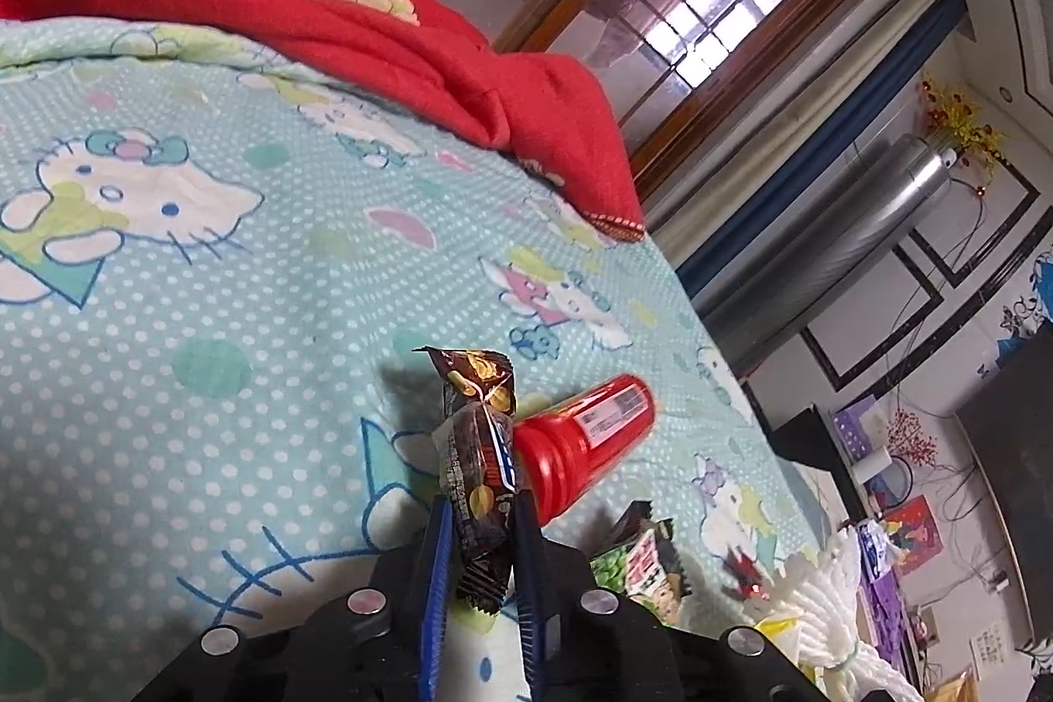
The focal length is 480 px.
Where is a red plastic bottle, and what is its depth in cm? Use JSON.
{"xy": [579, 442], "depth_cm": 14.7}
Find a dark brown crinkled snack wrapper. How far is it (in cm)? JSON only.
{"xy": [478, 481], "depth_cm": 12.0}
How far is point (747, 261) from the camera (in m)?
2.101
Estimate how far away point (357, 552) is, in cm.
11.3
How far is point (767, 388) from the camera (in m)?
2.280
